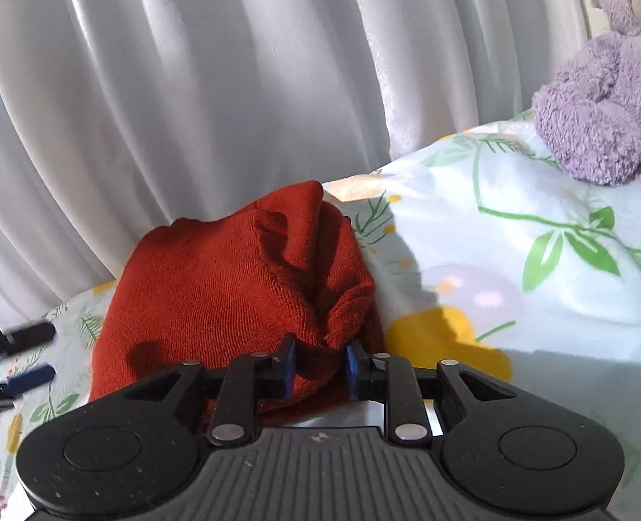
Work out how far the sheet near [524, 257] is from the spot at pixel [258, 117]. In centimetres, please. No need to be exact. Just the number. 36
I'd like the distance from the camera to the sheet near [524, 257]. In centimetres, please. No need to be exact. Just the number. 19
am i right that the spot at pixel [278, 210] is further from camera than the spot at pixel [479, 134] no
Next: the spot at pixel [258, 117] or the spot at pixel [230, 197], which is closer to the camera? spot at pixel [258, 117]
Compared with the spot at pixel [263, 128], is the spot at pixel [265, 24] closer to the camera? yes
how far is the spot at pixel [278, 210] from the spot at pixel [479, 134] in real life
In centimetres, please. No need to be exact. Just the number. 28
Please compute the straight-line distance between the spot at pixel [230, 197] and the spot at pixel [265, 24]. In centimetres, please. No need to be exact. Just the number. 26
